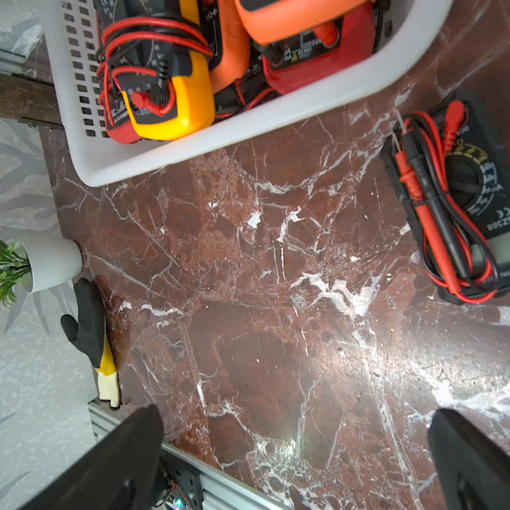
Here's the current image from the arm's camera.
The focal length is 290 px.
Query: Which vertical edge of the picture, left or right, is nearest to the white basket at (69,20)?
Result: left
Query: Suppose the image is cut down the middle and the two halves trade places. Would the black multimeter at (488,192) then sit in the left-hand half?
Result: yes
